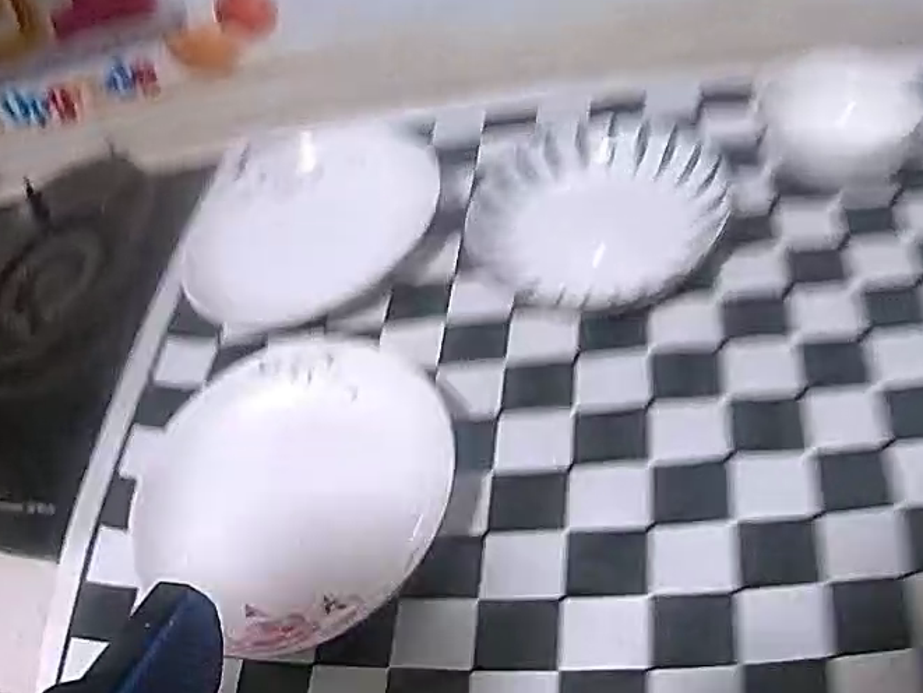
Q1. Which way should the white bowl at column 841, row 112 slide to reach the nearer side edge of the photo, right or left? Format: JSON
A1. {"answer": "right"}

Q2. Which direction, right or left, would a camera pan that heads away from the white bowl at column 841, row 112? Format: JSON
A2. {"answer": "left"}

